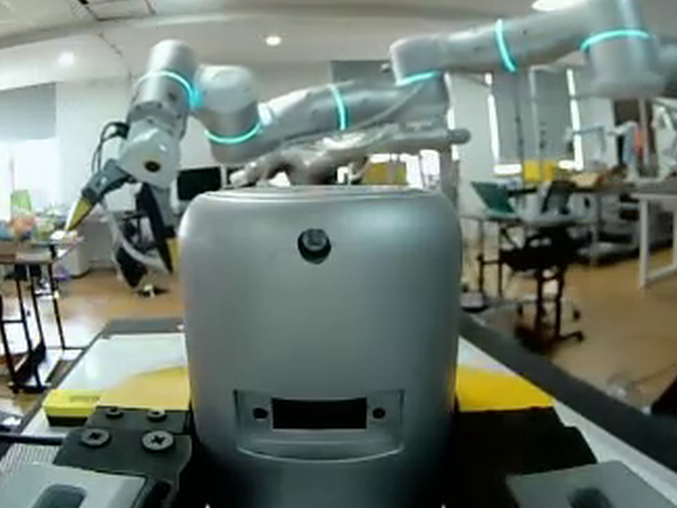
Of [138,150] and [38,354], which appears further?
[38,354]

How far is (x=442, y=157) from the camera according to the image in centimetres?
234.5

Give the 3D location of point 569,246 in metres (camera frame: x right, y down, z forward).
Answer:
(1.385, 0.001, 2.403)

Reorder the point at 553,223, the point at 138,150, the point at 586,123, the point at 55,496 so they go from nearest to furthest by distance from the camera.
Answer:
the point at 55,496 → the point at 138,150 → the point at 553,223 → the point at 586,123

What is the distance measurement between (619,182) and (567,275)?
4.111 feet

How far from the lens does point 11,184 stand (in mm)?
4013

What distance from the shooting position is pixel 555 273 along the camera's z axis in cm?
225.2

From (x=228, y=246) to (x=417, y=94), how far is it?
78.6 cm

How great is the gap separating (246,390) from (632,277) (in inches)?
153.94

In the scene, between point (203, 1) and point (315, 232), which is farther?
point (203, 1)

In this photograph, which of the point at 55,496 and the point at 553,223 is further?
the point at 553,223

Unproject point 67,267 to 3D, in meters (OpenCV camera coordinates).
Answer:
(-3.161, 0.277, 4.504)

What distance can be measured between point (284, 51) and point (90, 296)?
3316 mm

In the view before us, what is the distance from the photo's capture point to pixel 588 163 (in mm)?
4462

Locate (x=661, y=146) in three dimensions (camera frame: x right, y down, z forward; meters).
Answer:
(2.717, -0.770, 2.898)

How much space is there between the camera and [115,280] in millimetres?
4575

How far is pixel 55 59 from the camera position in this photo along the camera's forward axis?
3.67 metres

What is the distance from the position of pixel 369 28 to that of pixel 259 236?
455.1 centimetres

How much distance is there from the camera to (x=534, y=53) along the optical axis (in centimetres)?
65.9

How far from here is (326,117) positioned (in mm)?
776

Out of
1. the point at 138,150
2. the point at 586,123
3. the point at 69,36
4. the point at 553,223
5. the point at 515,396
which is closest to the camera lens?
the point at 515,396

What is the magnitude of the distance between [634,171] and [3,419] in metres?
5.96

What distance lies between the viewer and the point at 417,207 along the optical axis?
0.07 m
